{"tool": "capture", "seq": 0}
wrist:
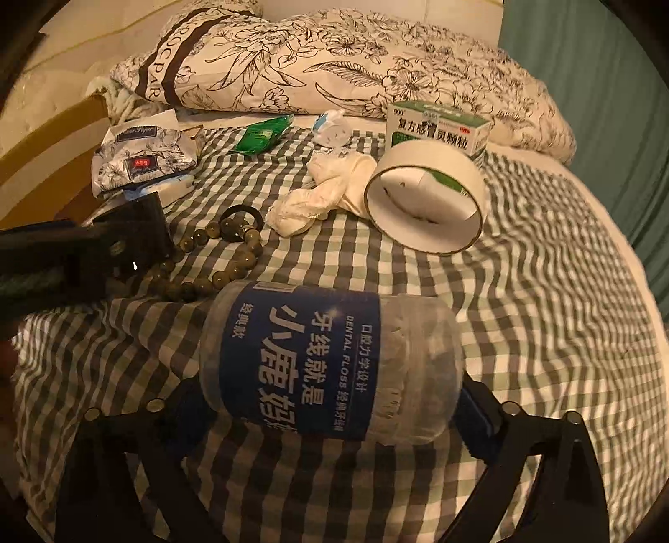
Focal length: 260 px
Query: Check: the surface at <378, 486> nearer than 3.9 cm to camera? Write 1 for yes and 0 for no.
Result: 0
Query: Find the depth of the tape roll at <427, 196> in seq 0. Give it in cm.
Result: It's about 18.6 cm away.
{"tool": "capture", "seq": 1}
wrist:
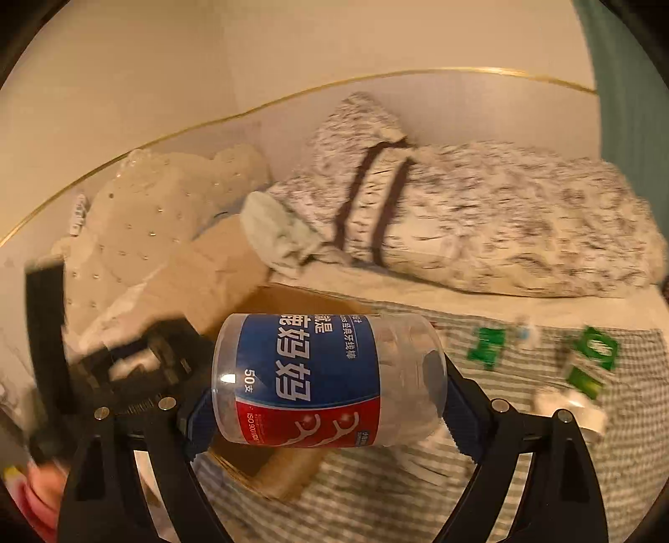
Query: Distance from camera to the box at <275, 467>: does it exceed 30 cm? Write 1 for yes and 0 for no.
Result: 0
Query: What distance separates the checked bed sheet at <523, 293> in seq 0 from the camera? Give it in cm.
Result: 15.0 cm, roughly.
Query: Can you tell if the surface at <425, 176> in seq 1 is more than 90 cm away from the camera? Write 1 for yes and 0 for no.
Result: 0
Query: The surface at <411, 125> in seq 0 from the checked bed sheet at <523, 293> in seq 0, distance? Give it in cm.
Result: About 17.2 cm apart.
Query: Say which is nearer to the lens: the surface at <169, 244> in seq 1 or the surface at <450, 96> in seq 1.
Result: That would be the surface at <450, 96> in seq 1.
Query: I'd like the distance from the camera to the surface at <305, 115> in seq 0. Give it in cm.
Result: Roughly 39.5 cm.
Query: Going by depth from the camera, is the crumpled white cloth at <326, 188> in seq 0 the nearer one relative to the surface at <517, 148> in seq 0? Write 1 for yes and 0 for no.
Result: 1
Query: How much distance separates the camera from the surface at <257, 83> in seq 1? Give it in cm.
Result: 122.8 cm from the camera.
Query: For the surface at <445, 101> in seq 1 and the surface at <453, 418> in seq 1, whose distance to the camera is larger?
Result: That would be the surface at <445, 101> in seq 1.
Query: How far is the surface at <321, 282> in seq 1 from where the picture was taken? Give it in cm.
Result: The depth is 68.9 cm.
